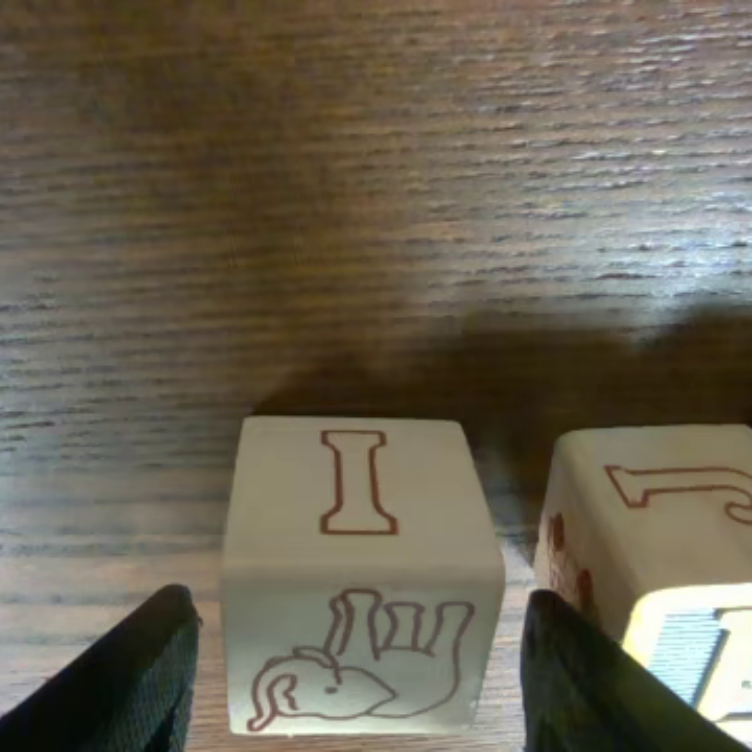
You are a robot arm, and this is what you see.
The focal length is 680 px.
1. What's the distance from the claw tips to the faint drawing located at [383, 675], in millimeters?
17 mm
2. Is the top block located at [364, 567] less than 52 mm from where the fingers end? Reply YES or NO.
YES
